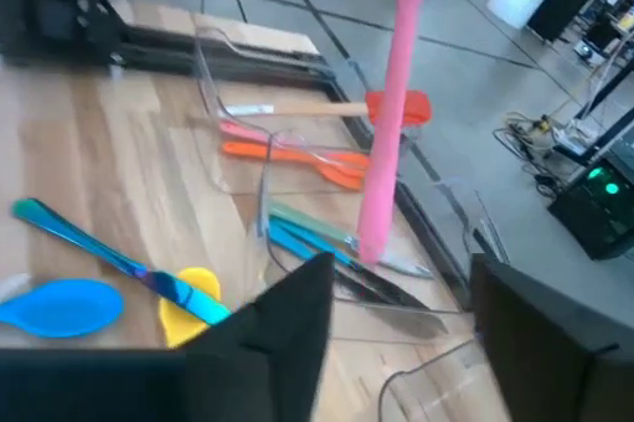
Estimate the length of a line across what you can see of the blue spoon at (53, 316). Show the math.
Real size ≈ 4.0 cm
Edges: (53, 281), (53, 336)
Size in the image = 336 - 281 = 55 px
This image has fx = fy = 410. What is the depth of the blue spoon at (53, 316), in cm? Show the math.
Depth = focal length × real size / size in the image = 410 × 4.0 / 55 = 29.8 cm
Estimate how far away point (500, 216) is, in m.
2.38
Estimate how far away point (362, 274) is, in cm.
45.0
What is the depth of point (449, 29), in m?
4.53
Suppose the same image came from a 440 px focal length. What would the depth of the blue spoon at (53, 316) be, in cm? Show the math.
Depth = focal length × real size / size in the image = 440 × 4.0 / 55 = 32.0 cm
